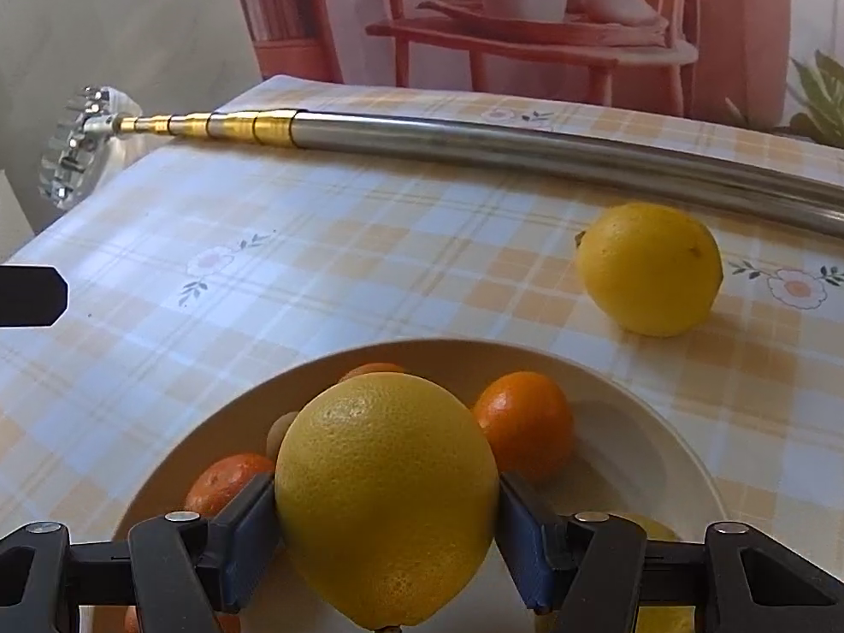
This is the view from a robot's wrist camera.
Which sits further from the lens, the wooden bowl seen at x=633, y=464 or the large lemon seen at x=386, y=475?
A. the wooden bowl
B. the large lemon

A

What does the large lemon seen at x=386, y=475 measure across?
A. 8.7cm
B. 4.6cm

B

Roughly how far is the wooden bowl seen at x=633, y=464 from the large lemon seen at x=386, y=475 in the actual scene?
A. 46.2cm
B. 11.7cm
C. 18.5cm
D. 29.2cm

B

